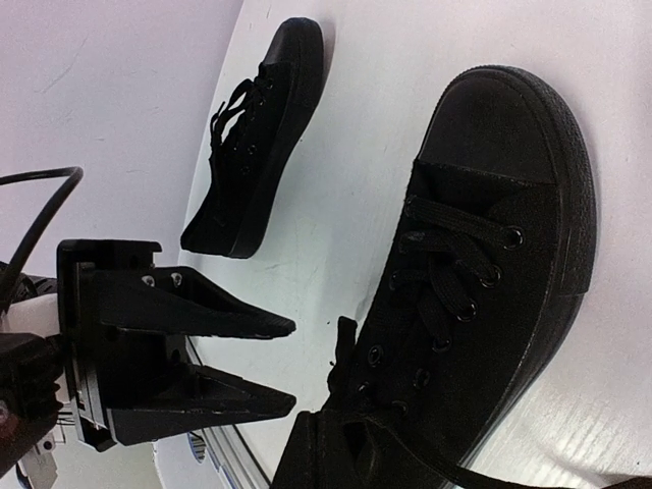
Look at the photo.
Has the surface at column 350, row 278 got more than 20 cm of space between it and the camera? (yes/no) yes
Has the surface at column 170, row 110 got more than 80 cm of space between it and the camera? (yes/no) no
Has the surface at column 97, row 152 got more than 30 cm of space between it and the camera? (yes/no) yes
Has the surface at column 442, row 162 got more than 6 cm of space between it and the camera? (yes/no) yes
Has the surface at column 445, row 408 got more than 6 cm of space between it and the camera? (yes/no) yes
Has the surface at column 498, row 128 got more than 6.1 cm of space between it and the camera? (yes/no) yes
